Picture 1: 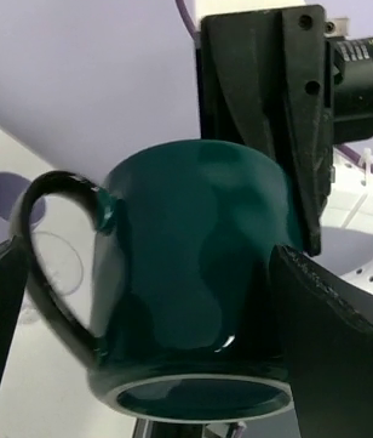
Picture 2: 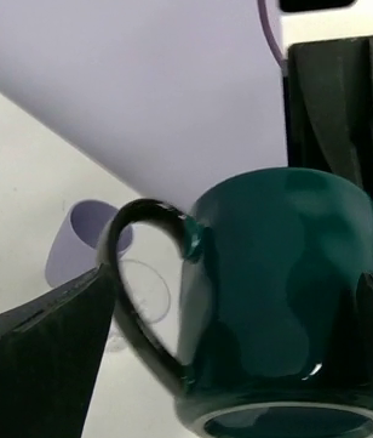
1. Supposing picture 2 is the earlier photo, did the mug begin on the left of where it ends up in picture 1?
no
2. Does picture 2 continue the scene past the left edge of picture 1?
yes
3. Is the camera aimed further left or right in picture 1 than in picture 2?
right
